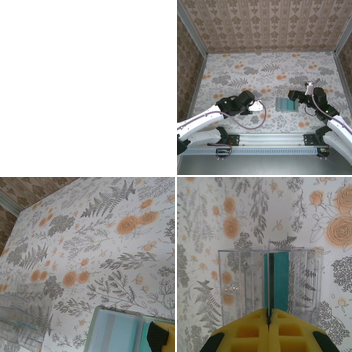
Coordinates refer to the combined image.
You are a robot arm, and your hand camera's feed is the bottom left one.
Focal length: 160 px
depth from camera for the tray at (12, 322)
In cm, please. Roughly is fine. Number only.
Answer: 45
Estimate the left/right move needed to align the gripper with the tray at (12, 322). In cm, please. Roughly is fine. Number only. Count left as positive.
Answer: 17
